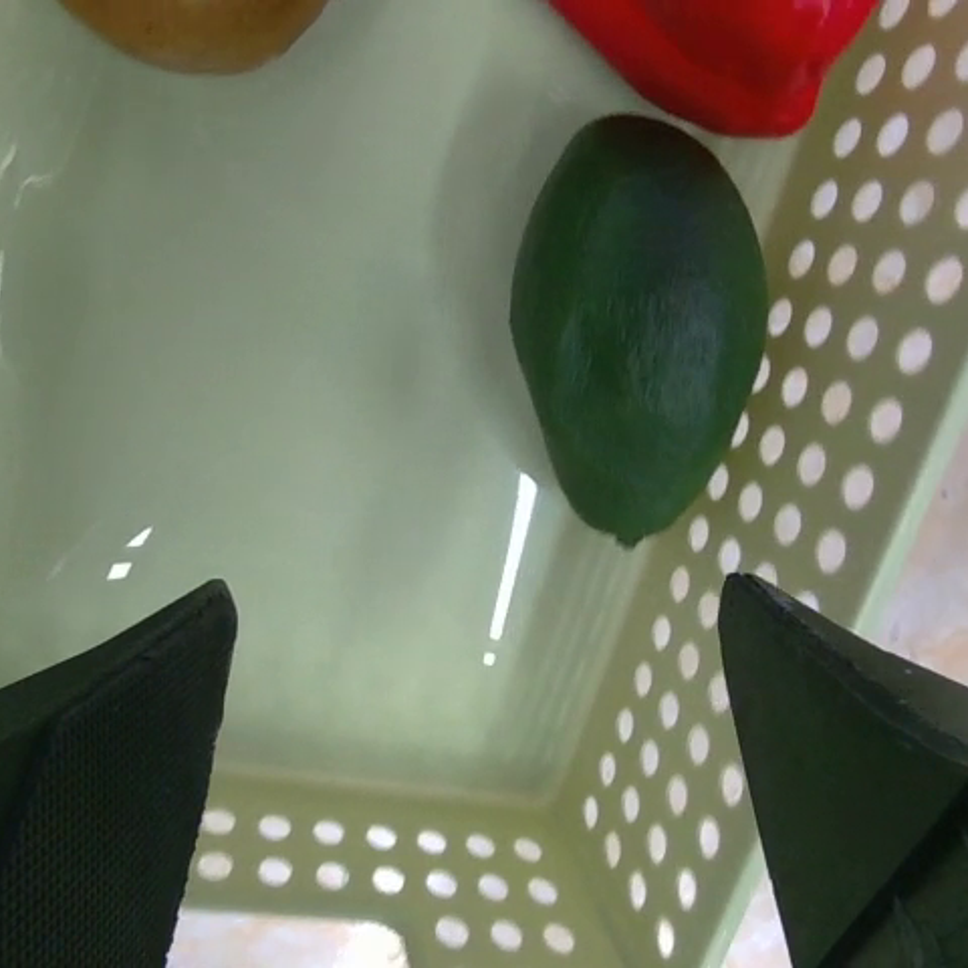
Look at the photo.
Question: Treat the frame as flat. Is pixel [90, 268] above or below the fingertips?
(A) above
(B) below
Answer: (A)

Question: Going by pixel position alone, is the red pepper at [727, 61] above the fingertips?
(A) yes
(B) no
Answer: (A)

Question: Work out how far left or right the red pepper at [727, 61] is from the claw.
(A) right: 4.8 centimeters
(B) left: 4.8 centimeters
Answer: (A)

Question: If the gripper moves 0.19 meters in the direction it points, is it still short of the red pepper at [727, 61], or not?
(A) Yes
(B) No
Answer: (B)

